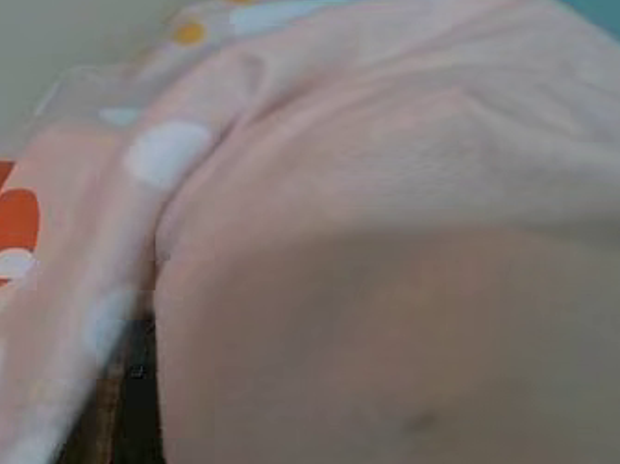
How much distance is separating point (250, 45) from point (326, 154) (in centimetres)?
3.9

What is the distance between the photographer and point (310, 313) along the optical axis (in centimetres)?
6.9

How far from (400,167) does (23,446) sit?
44 millimetres

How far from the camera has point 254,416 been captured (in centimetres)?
6.7

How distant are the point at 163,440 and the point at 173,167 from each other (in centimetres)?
3.2

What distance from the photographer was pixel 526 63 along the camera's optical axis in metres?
0.110

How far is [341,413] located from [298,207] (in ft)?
0.064

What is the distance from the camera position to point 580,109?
90mm

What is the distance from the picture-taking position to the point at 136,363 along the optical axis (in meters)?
0.072

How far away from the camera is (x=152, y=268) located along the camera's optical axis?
7.9 cm

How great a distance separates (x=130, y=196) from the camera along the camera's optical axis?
0.083 meters

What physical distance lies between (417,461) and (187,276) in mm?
27

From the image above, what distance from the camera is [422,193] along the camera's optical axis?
7.2 centimetres

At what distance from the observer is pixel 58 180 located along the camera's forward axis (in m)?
0.110

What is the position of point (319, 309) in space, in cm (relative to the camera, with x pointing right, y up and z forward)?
(0.1, -0.7, 6.9)

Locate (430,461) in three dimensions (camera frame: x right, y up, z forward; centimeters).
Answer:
(1.0, -2.0, 6.7)

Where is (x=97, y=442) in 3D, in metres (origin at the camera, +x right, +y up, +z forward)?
(-0.019, -0.019, 0.067)
